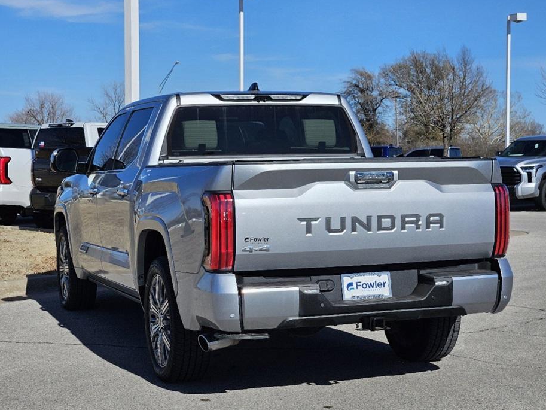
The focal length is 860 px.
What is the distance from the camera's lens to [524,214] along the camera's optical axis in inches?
857

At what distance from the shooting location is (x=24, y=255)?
12.0 metres

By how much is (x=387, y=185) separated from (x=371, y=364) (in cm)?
171

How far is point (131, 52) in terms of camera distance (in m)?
12.5

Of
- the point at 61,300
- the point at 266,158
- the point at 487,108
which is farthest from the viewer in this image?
the point at 487,108

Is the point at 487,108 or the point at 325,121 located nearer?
the point at 325,121

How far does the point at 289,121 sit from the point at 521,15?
24.8m

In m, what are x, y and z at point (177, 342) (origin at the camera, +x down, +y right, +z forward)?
(0.92, -0.64, 5.80)

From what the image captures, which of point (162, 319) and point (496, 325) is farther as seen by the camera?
point (496, 325)

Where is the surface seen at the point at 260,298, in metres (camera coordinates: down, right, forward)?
(0.56, -0.08, 5.16)

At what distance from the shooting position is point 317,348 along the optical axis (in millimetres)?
7175

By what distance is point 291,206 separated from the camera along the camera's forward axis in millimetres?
5222

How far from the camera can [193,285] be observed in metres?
5.38

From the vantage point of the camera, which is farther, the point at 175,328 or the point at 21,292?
the point at 21,292

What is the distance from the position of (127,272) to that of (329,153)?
201cm

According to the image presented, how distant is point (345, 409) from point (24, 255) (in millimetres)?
7788

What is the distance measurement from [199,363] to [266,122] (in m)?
2.25

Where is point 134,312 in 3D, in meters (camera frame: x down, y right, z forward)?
(1.14, -1.46, 9.07)

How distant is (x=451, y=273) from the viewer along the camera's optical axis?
5.73 metres

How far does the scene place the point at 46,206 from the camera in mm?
15988

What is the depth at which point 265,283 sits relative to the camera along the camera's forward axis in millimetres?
5254

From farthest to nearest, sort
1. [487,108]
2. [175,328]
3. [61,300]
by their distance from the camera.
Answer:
1. [487,108]
2. [61,300]
3. [175,328]

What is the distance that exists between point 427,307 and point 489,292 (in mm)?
469
